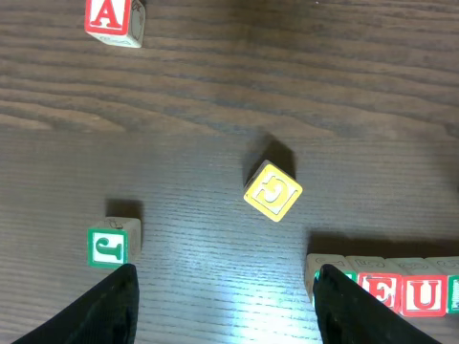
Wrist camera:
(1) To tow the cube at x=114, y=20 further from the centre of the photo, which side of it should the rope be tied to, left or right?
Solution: left
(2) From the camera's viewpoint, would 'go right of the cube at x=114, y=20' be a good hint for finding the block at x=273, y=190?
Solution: yes
